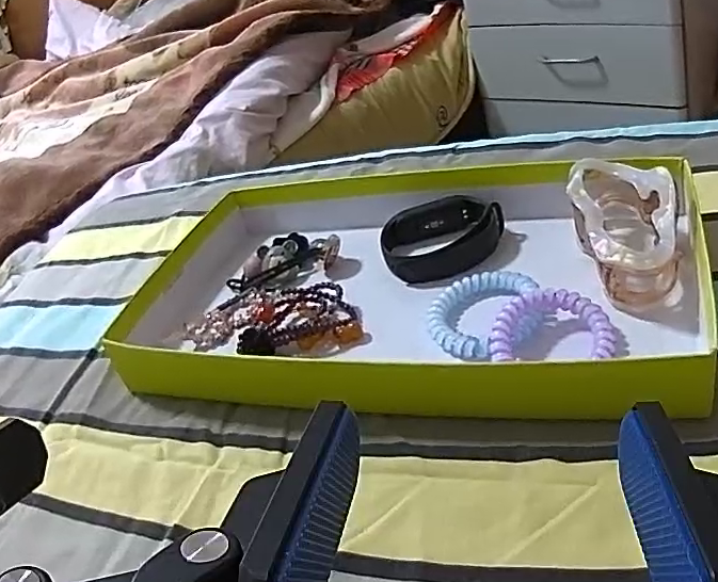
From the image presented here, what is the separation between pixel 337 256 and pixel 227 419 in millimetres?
114

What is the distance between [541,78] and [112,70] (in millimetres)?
911

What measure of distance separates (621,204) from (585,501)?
146 millimetres

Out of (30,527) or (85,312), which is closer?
(30,527)

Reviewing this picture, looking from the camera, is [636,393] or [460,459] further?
[460,459]

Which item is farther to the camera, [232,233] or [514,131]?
[514,131]

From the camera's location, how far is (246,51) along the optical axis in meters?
0.926

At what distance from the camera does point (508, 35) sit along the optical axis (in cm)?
104.6

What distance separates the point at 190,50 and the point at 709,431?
120.8 centimetres

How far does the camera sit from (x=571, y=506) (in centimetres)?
20.7

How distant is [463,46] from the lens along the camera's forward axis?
44.10 inches

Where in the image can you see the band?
(442,238)

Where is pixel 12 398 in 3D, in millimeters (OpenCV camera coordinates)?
(-214, 66, 357)

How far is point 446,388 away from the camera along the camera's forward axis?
0.797 ft

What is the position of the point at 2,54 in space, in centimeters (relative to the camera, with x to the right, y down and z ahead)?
(-151.2, -91.8, 229.9)

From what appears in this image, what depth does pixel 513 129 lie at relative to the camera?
115.8 cm

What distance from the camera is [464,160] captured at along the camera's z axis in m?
0.435

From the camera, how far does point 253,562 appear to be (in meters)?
0.079
